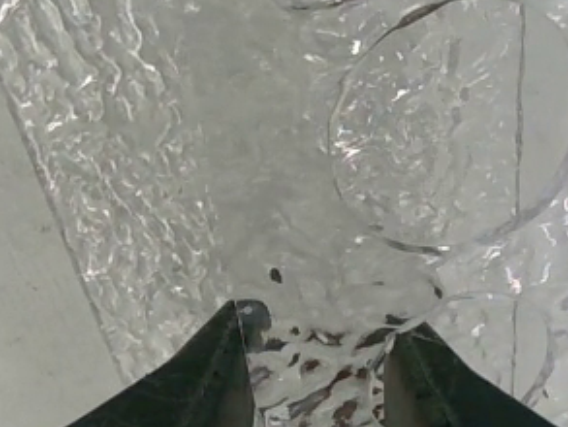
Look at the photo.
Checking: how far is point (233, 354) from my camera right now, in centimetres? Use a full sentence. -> From the viewpoint of this photo, point (233, 354) is 11.6 centimetres away.
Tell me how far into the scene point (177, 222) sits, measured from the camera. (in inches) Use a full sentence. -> Point (177, 222) is at a depth of 8.9 inches.
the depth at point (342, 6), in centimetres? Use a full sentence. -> Seen from the camera, point (342, 6) lies at a depth of 10.8 centimetres.
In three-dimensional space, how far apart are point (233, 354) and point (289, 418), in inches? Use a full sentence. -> Measured point to point, point (233, 354) and point (289, 418) are 1.2 inches apart.
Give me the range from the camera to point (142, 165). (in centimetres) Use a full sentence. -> From the lens, point (142, 165) is about 21.6 centimetres away.
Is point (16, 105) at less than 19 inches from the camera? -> Yes.
